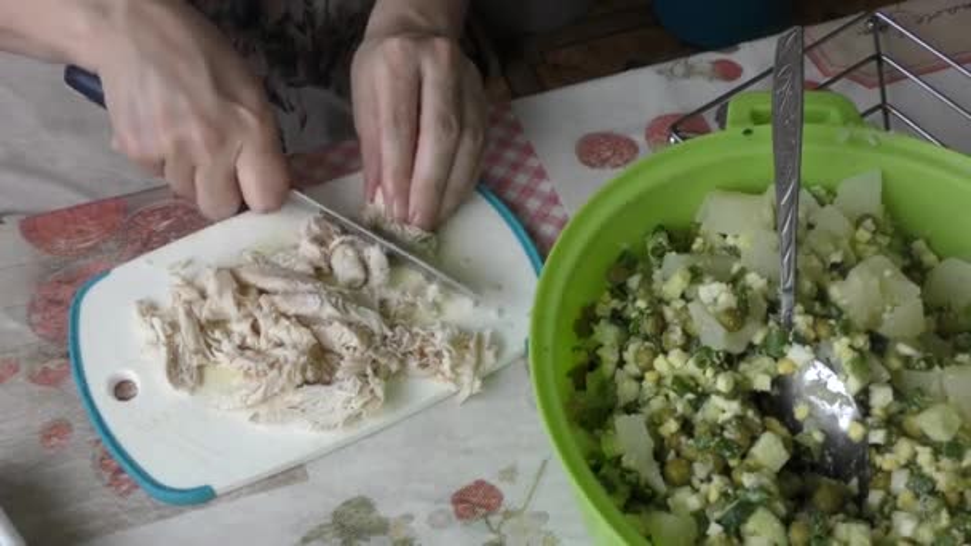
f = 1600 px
Estimate the camera's range to the shredded boiled chicken. A rough figure will do. Write numbers in words.
seventy-two centimetres
Give the depth of the surface at x=660, y=190 relative to the camera. A rough figure will do. Write numbers in words.
seventy-one centimetres
Depth reading at the metal spoon? A rough figure will do. Write numbers in words.
sixty-six centimetres
Give the depth of the white cutting board relative to the camera. A rough figure will do. Write numbers in words.
seventy-one centimetres
In terms of distance to the camera, which is greater: the surface at x=623, y=466 or the surface at x=548, y=217?
the surface at x=548, y=217
At what distance from the camera does the knife at x=428, y=270 appear? A rough figure will do. Write numbers in words.
seventy-five centimetres
How far apart are the surface at x=623, y=466 and the white cutting board at x=227, y=438 in real space, point to point? A rough figure will do. Write numbers in words.
eighteen centimetres
